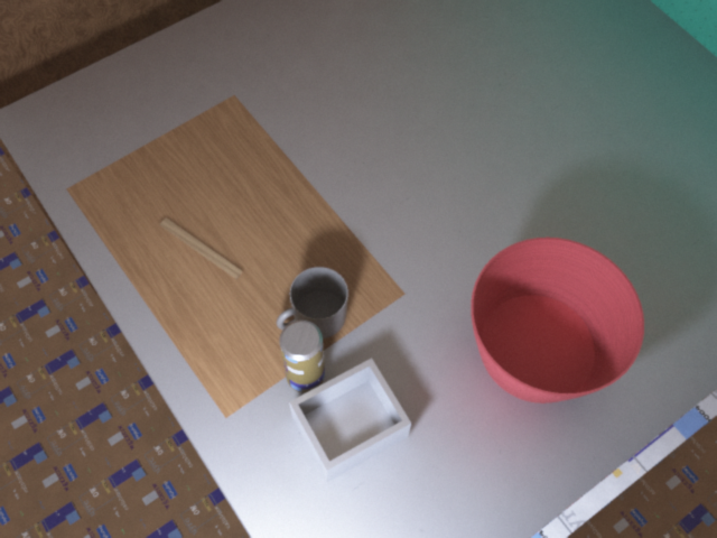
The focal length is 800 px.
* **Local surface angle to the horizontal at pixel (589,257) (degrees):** 79
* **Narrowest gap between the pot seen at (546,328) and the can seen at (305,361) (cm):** 18.9
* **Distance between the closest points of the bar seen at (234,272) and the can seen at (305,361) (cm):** 15.3
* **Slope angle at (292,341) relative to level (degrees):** 0
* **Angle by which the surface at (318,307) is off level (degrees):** 0
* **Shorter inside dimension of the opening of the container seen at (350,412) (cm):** 8.3
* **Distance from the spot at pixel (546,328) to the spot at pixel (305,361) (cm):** 36.4
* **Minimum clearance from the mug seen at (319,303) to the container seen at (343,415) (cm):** 7.4
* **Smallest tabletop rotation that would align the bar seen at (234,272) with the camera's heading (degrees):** 55
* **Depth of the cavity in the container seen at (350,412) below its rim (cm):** 5.7
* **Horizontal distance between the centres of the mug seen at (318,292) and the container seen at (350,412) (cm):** 16.8
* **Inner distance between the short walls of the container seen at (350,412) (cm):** 10.4
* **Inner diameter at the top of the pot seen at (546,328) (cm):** 21.3
